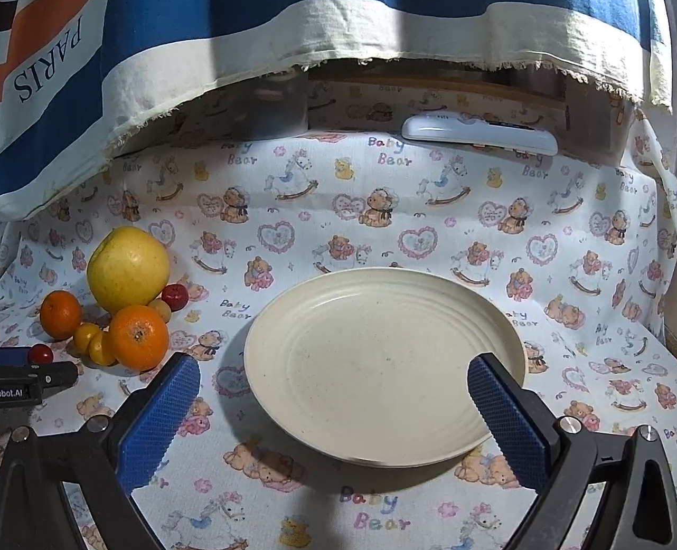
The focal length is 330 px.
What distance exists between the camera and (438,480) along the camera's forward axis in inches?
5.77

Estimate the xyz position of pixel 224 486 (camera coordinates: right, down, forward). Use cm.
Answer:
(-6.2, 11.8, 14.3)

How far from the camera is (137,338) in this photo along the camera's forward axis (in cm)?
19.7

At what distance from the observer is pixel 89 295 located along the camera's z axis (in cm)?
30.3

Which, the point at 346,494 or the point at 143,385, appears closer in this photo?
the point at 346,494

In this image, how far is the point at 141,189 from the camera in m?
0.282

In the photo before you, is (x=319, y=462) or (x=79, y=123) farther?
(x=79, y=123)

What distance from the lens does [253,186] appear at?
272 mm

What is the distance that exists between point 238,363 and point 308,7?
10.08 inches

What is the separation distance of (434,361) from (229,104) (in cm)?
28.4

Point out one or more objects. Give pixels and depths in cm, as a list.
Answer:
- bare cream plate (387, 359): 22.6 cm

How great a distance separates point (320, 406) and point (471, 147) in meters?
0.232

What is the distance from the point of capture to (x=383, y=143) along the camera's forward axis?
251mm

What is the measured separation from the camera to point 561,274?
27.3cm

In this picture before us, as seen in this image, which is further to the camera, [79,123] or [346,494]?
[79,123]

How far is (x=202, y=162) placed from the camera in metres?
0.267

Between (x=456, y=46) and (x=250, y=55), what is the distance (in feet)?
0.625

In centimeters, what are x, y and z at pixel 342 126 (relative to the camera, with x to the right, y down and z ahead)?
(0.5, -15.8, 32.0)
